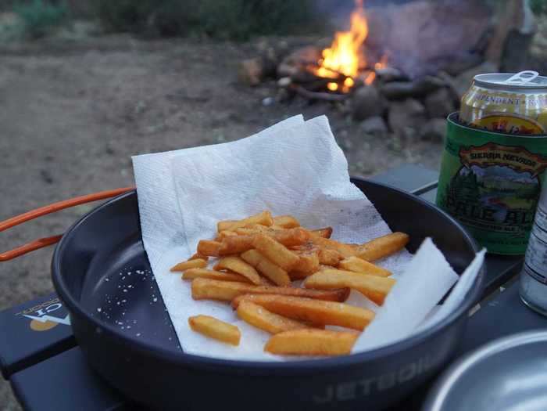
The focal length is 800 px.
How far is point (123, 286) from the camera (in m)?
0.460
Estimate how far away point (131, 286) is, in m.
0.462
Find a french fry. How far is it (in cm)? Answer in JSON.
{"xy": [248, 289], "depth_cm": 43.1}
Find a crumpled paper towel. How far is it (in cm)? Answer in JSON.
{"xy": [245, 191], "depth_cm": 53.1}
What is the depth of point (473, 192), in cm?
46.2
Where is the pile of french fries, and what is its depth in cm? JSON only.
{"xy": [272, 289], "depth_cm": 42.7}
